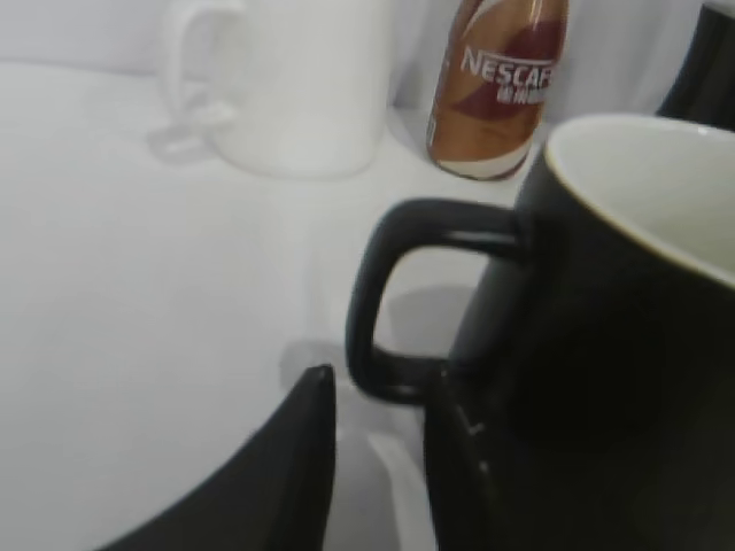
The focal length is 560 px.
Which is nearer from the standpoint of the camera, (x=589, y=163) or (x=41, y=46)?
(x=589, y=163)

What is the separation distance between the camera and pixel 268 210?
240mm

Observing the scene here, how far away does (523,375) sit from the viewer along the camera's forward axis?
112 mm

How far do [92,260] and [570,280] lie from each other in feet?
0.529

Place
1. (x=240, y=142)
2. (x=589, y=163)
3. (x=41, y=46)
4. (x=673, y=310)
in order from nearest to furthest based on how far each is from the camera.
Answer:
(x=673, y=310), (x=589, y=163), (x=240, y=142), (x=41, y=46)

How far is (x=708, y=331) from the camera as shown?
83 millimetres

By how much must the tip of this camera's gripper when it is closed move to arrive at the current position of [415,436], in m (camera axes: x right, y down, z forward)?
(0.011, 0.017, 0.032)

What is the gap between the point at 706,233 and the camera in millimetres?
144

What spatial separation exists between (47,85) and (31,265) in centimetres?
17.3

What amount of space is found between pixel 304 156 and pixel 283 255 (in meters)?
0.065

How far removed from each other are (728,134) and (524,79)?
0.141 m

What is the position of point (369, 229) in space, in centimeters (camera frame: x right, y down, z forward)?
(0.1, -1.2, 24.0)

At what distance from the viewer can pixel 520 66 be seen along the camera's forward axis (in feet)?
0.868

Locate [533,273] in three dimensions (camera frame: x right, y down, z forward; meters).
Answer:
(0.032, 0.003, 0.108)

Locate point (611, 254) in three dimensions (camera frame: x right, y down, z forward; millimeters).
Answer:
(39, 0, 91)

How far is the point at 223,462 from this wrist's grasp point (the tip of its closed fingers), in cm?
4.5

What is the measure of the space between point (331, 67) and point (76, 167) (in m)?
0.118

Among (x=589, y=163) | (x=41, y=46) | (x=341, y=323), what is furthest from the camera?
(x=41, y=46)

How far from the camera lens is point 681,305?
0.085m

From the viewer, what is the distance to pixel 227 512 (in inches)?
2.69

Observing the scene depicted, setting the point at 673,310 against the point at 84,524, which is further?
the point at 84,524

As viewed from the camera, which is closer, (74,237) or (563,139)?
(563,139)

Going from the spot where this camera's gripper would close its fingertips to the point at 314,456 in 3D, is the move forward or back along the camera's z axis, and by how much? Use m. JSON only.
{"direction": "back", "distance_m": 0.032}

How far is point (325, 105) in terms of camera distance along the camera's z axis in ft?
0.818

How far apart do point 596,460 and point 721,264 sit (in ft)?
0.232

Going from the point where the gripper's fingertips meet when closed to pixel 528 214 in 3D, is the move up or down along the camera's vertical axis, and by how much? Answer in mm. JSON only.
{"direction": "up", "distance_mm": 40}

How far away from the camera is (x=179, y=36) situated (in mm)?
221
